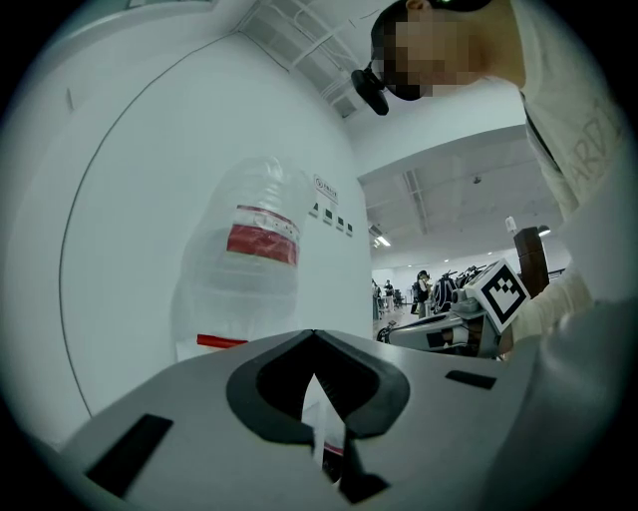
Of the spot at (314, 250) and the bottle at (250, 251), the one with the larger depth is the spot at (314, 250).
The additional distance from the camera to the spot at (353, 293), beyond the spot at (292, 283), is 28.3 inches.
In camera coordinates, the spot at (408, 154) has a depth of 46.0 inches.
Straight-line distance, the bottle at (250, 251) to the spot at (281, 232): 3.3 inches.
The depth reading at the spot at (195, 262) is 10.2 inches.
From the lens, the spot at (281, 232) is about 12.7 inches away.
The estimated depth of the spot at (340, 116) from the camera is 66.2 inches.
